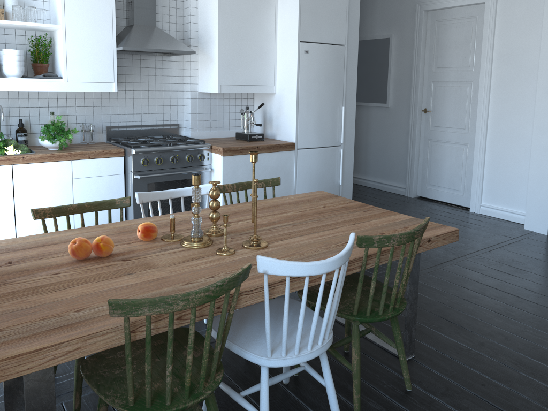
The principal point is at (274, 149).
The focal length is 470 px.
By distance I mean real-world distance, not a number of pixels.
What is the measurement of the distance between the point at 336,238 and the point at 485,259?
7.75ft

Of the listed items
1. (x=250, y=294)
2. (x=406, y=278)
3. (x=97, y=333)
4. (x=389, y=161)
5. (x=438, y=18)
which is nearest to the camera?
(x=97, y=333)

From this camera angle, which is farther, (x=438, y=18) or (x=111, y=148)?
(x=438, y=18)

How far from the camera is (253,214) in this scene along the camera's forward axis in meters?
2.04

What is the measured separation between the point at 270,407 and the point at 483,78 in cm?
436

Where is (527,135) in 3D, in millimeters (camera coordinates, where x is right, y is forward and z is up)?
(2638, 4895, 142)

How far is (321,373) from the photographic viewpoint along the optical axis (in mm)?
2318

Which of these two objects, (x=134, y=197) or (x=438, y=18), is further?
(x=438, y=18)

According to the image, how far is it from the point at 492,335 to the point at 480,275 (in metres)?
0.94

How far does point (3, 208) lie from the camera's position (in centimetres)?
334

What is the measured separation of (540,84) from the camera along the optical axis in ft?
15.0

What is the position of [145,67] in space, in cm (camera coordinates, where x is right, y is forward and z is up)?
(-118, 434, 76)

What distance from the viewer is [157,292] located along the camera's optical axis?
155 cm

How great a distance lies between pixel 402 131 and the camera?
619 centimetres

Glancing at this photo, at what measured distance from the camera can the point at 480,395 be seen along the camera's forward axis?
7.15 feet

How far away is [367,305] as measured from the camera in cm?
209

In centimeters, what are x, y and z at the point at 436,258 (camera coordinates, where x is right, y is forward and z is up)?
(135, 392, -91)

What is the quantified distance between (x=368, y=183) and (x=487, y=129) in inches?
75.4

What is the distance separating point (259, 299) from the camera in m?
1.63

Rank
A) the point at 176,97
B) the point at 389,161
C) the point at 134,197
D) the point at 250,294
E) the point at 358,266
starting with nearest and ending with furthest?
the point at 250,294 < the point at 358,266 < the point at 134,197 < the point at 176,97 < the point at 389,161

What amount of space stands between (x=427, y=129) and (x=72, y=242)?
4962mm

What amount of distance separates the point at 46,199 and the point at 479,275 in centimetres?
330
